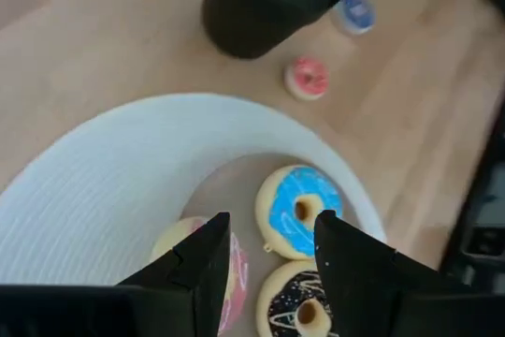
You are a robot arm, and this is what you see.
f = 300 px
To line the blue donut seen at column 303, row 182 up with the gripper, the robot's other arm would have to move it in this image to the left.
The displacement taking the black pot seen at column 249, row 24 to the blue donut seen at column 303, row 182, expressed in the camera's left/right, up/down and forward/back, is 1.9 inches right, 5.3 inches down and 0.4 inches forward.
